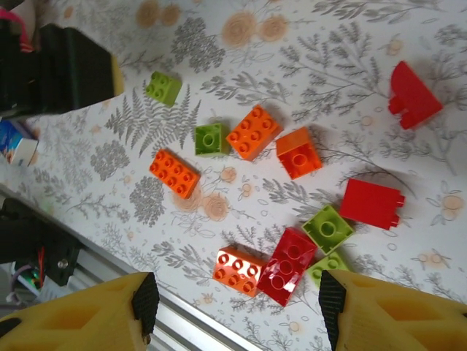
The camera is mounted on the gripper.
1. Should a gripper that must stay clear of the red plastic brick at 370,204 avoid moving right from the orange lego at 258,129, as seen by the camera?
yes
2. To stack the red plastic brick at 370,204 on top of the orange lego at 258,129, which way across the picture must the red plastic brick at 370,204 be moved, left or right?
left
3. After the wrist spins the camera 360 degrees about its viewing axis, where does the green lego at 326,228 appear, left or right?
right
